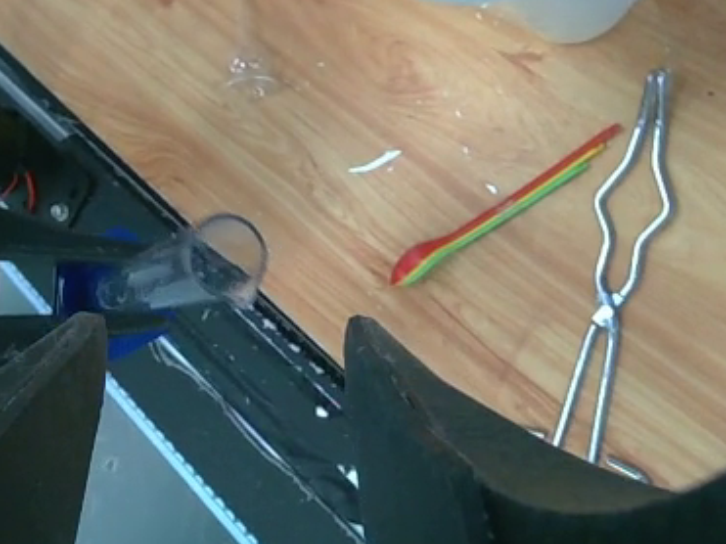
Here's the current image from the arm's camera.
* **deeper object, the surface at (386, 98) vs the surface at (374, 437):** surface at (386, 98)
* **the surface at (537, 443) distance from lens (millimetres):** 87
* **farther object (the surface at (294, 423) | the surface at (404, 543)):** surface at (294, 423)
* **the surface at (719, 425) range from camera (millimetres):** 381
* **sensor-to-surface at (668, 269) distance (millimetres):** 388
